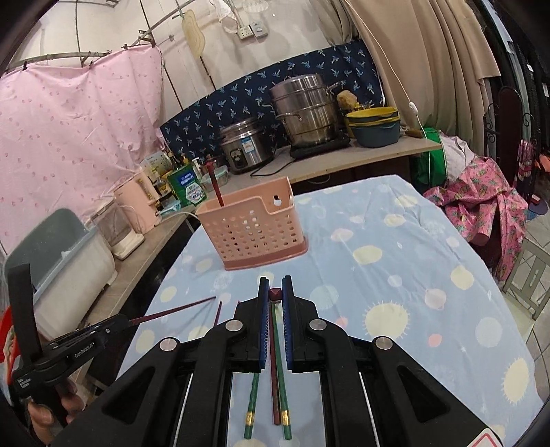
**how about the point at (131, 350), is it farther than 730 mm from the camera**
No

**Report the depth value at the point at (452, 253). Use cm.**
27.2 cm

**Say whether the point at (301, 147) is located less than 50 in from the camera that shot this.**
Yes

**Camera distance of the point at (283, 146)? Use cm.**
129.7 cm

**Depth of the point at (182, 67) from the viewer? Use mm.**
1050 mm

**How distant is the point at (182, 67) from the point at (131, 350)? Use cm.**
161.0 cm

